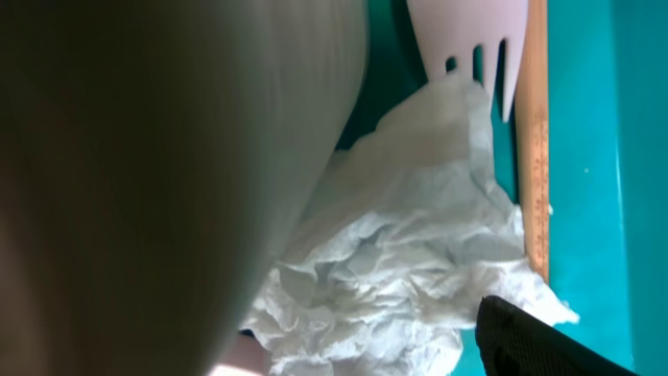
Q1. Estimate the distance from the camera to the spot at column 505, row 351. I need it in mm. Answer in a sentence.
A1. In this image, the depth of the spot at column 505, row 351 is roughly 81mm.

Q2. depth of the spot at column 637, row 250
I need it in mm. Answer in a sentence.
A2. Relative to the camera, the spot at column 637, row 250 sits at a depth of 109mm.

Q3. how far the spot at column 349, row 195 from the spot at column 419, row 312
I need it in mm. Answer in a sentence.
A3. The straight-line distance between the spot at column 349, row 195 and the spot at column 419, row 312 is 44mm.

